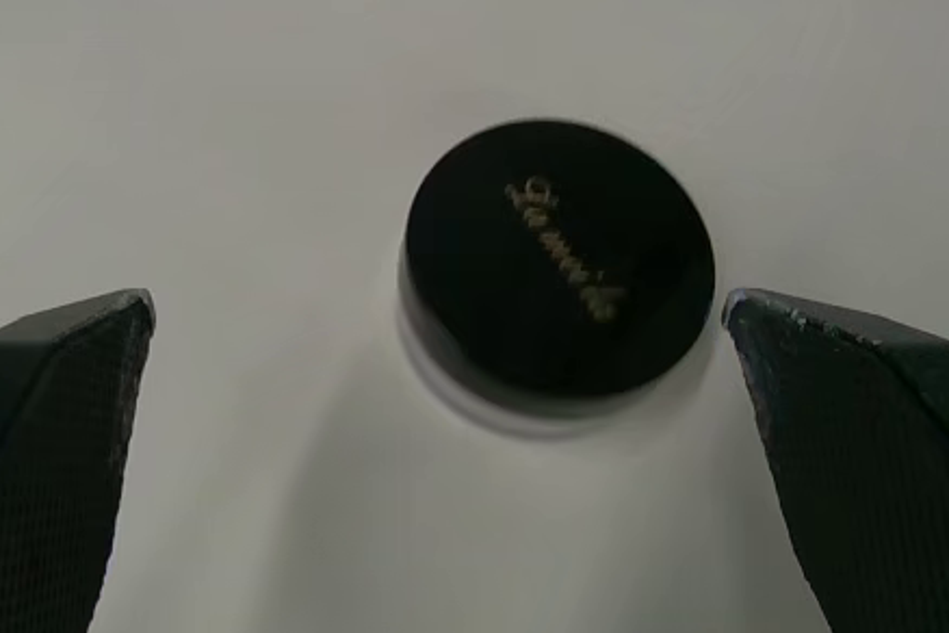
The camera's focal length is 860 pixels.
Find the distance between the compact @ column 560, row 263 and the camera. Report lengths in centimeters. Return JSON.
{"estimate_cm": 15.1}
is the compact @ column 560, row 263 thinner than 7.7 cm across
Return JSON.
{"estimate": true}
